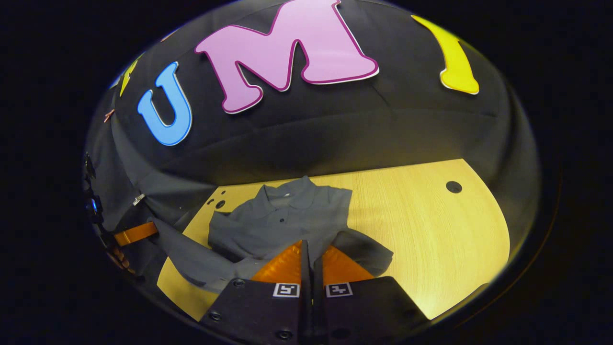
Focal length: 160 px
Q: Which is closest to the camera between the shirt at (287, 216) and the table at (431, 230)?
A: the table
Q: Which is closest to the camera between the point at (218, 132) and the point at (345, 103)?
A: the point at (345, 103)
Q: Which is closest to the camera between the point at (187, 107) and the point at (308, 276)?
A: the point at (308, 276)
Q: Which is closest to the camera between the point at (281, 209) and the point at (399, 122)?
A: the point at (399, 122)
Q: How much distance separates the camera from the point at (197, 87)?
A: 24.3 centimeters
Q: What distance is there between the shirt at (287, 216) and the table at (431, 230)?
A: 37.5 centimeters
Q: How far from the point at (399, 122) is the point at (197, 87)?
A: 50.7 centimeters
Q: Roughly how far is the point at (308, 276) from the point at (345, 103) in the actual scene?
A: 32.2 centimeters
